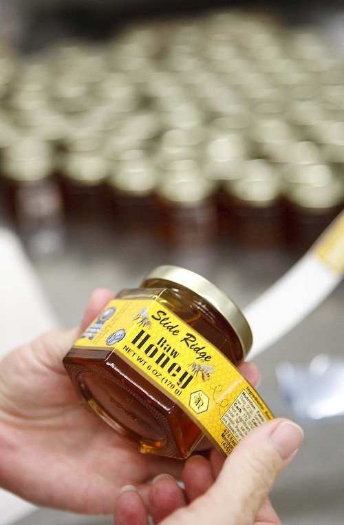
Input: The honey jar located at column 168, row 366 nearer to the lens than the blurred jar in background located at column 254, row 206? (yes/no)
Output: Yes.
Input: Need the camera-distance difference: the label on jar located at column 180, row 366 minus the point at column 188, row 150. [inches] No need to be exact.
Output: -12
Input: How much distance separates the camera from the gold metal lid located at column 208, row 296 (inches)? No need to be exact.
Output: 19
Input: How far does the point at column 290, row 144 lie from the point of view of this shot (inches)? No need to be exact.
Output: 30
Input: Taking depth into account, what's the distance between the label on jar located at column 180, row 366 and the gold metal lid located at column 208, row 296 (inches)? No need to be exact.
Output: 2
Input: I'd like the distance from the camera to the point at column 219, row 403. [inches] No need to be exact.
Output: 18
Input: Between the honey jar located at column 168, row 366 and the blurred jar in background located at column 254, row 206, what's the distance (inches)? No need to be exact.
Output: 11
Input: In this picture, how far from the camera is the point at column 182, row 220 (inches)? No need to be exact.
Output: 28
